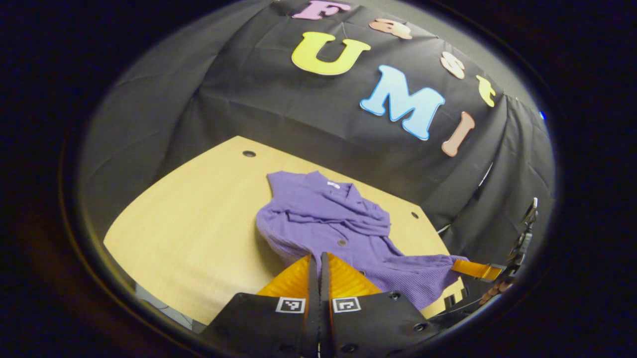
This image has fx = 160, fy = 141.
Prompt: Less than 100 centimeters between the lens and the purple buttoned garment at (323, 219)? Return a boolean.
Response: True

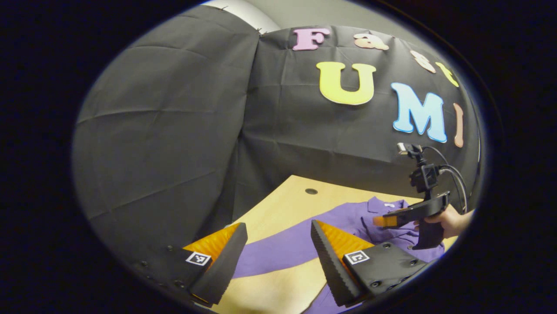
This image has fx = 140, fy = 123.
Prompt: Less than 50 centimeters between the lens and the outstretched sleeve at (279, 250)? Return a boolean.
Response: True

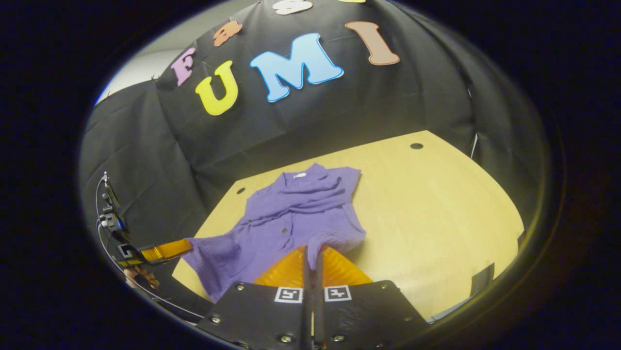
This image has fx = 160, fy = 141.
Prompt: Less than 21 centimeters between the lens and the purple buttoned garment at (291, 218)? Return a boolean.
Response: False

